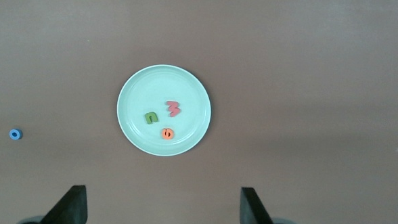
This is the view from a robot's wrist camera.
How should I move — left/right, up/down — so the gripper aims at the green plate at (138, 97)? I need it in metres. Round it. 0.08 metres to the left, 0.01 metres up.
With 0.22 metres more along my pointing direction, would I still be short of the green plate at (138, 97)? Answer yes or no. Yes.
